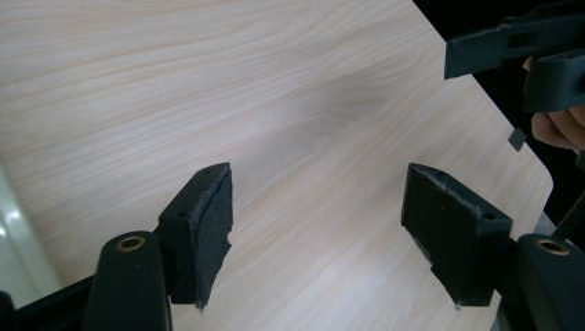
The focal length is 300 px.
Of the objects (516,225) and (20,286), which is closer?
(20,286)

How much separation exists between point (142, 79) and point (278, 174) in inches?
4.99

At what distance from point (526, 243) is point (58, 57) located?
27.3 cm

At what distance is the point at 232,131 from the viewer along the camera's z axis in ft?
0.793

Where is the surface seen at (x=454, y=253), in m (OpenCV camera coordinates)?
(0.041, 0.022, 0.076)

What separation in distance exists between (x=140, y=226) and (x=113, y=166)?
4.4 centimetres

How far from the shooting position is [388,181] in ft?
0.964

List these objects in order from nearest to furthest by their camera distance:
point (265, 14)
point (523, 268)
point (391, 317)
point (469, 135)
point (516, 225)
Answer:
point (523, 268), point (391, 317), point (265, 14), point (516, 225), point (469, 135)

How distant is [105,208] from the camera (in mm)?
184

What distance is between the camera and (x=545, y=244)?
0.211ft

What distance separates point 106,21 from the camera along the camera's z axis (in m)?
0.233

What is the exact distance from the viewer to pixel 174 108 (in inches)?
9.00

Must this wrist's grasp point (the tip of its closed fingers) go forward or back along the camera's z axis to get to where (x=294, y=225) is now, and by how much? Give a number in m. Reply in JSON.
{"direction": "forward", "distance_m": 0.119}

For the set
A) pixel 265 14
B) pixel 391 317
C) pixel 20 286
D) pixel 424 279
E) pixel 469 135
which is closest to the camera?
pixel 20 286

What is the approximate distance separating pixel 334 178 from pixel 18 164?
0.219m

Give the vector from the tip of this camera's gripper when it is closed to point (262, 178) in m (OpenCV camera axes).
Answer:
(-0.033, 0.003, 0.123)

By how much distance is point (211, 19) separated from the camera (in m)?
0.278

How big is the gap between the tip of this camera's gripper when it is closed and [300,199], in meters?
0.132

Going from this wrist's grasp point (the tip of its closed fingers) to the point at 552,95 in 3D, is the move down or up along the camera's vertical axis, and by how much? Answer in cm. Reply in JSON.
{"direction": "up", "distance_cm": 3.8}

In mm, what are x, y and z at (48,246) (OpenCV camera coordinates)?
(-135, 45, 165)

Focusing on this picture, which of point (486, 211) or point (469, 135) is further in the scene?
point (469, 135)

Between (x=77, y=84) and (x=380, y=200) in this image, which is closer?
(x=77, y=84)

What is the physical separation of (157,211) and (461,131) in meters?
0.364

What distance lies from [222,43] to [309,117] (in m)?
0.105

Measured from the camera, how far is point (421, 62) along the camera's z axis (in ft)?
1.329

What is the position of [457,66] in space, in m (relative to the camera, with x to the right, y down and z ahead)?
(0.102, -0.061, 0.185)

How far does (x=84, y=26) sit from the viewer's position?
22.3 cm
